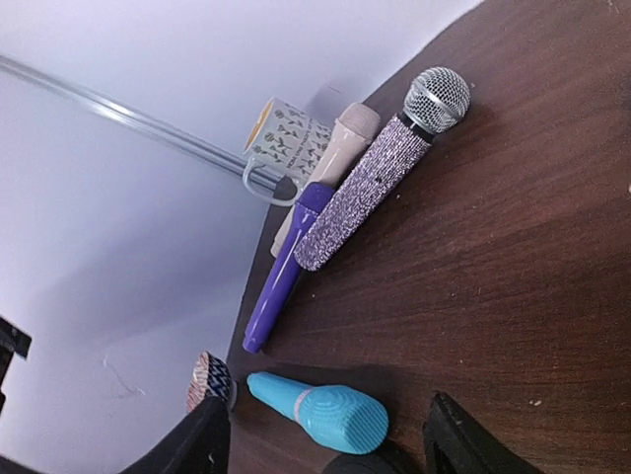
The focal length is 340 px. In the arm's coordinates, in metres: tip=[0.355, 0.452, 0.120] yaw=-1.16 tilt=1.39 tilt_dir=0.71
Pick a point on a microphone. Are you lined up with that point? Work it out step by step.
Microphone: pixel (439, 96)
Where the gripper would land if it went straight down: (506, 424)
Error right in the picture ~ 0.063 m (measured in the arm's xy plane; from this camera angle, the point appears left of the landing spot)
Error up in the picture ~ 0.223 m
Picture right, in the arm's axes = (cos(yaw), sin(yaw)) = (cos(-1.16), sin(-1.16)) = (0.399, -0.917)
Picture up, in the arm's axes = (-sin(yaw), cos(yaw)) = (0.917, 0.399)
Move = error right * picture right + error up * picture up = 0.063 * (0.399, -0.917) + 0.223 * (0.917, 0.399) = (0.230, 0.031) m
Goal = tip + move = (0.355, 0.452) + (0.230, 0.031) = (0.585, 0.483) m
Length of the move = sqrt(0.230**2 + 0.031**2) = 0.232 m
Lined up (within 0.02 m)? 0.232 >= 0.02, so no
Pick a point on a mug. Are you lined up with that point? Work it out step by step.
Mug: pixel (288, 142)
Where the gripper would land if it went straight down: (506, 424)
Error right in the picture ~ -0.096 m
Error up in the picture ~ 0.338 m
Picture right, in the arm's axes = (cos(yaw), sin(yaw)) = (cos(-1.16), sin(-1.16)) = (0.399, -0.917)
Picture up, in the arm's axes = (-sin(yaw), cos(yaw)) = (0.917, 0.399)
Move = error right * picture right + error up * picture up = -0.096 * (0.399, -0.917) + 0.338 * (0.917, 0.399) = (0.272, 0.223) m
Goal = tip + move = (0.355, 0.452) + (0.272, 0.223) = (0.627, 0.675) m
Length of the move = sqrt(0.272**2 + 0.223**2) = 0.352 m
Lined up (within 0.02 m)? 0.352 >= 0.02, so no
